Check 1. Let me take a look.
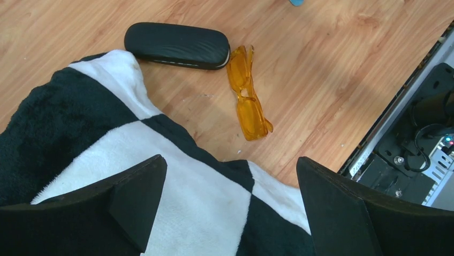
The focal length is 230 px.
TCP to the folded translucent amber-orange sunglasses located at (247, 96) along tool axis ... 18.7 cm
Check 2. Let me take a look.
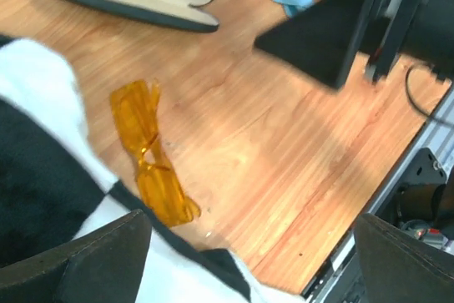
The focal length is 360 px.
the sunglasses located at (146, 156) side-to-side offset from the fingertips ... Left: 10.5 cm
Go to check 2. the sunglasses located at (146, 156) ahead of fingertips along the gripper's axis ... 15.5 cm
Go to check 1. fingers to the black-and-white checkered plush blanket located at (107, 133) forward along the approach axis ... 4.9 cm
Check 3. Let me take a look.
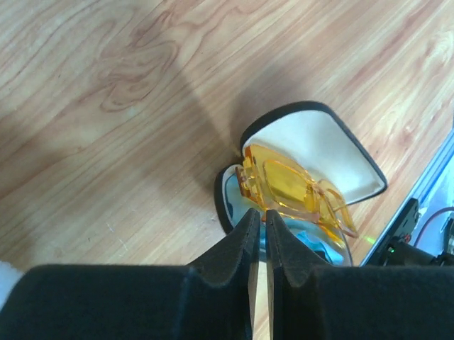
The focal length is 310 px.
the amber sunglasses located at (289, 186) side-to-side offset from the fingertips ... Right: 1.7 cm
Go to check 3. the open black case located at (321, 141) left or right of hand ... Right
